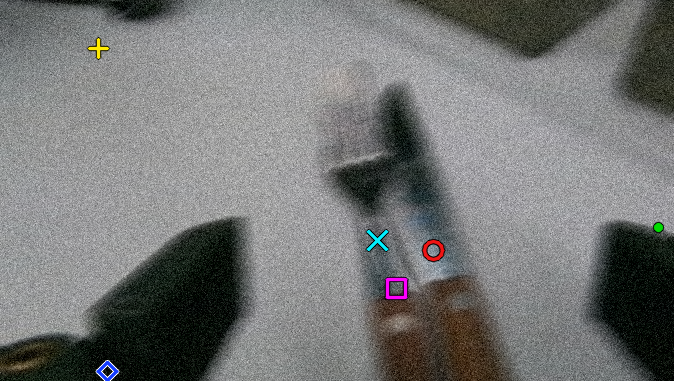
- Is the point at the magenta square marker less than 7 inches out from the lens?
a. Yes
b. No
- a
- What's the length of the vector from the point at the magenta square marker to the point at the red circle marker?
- 0.7 inches
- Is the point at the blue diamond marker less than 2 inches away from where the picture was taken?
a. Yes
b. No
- b
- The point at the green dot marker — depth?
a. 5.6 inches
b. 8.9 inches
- a
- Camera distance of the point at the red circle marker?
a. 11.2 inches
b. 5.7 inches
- b
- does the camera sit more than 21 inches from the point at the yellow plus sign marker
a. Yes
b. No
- b
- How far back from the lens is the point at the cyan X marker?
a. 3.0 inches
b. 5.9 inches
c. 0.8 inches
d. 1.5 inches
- b
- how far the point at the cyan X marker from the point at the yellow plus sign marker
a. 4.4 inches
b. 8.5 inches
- b
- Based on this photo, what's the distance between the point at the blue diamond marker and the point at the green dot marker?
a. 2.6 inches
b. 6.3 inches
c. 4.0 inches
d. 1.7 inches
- b
